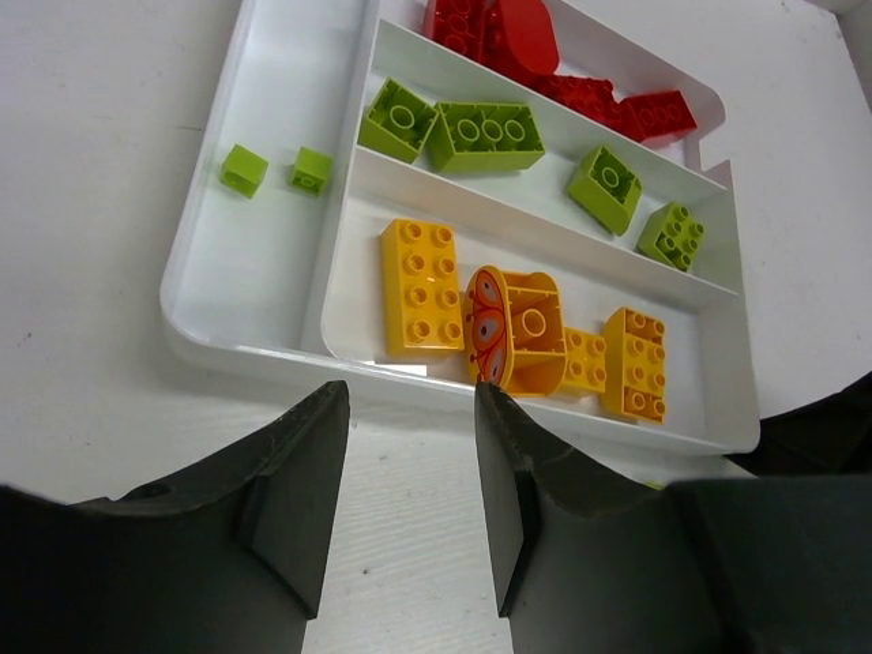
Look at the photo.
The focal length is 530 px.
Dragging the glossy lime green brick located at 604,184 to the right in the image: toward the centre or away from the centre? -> away from the centre
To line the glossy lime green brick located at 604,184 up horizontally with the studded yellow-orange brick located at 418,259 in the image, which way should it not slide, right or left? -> right
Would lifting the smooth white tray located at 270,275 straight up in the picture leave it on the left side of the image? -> yes
